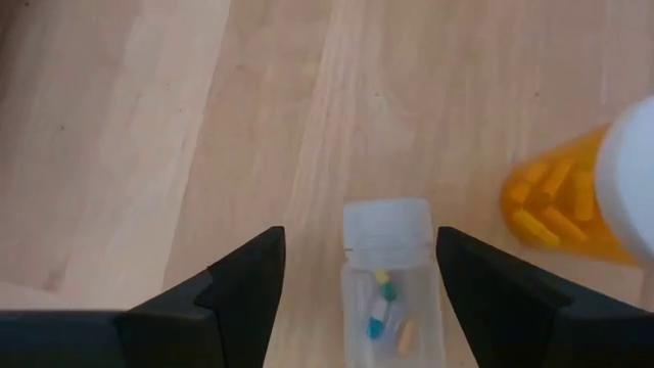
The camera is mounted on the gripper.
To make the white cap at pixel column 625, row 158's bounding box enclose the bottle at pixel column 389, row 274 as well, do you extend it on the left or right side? left
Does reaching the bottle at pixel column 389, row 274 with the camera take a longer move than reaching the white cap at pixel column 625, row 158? yes
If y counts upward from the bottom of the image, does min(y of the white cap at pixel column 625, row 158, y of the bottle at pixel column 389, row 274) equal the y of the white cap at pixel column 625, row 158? no
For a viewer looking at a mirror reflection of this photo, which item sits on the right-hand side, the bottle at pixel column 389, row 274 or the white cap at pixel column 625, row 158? the bottle
